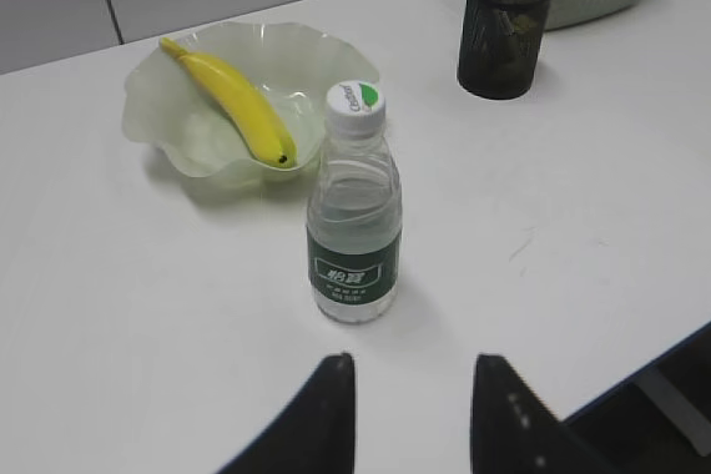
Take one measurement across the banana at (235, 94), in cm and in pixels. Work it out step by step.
Real size ~ 3.1 cm
Edges: (222, 106), (250, 83)
Size in the image = sqrt((250 - 222)**2 + (106 - 83)**2) = 36 px
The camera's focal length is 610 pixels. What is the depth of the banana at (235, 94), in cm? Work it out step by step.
Depth = focal length * real size / size in the image = 610 * 3.1 / 36 = 52.5 cm
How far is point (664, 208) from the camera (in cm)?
50.9
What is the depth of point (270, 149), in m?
0.465
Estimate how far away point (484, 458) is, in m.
0.104
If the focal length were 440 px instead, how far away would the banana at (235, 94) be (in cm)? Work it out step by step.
Depth = focal length * real size / size in the image = 440 * 3.1 / 36 = 37.9 cm
